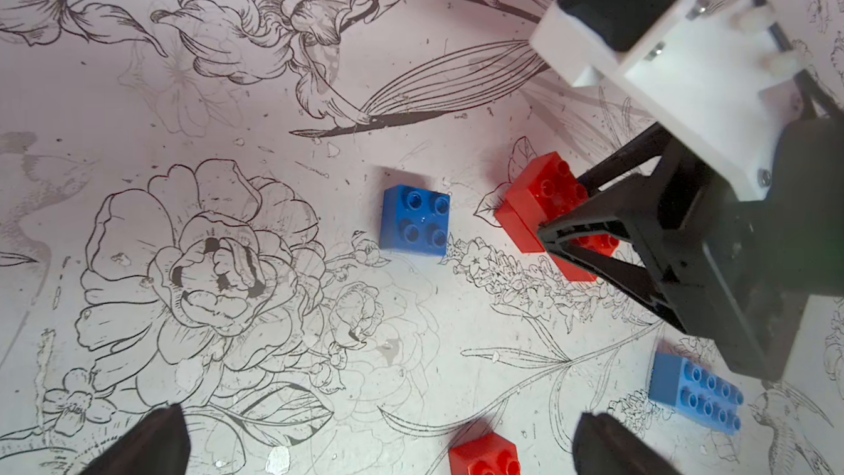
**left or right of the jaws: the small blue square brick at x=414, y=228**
From what I can see, right.

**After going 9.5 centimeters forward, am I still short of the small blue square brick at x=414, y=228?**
Yes

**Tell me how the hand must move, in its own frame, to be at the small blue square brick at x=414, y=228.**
It's 1.5 centimeters right, 2.3 centimeters down and 12.3 centimeters forward.

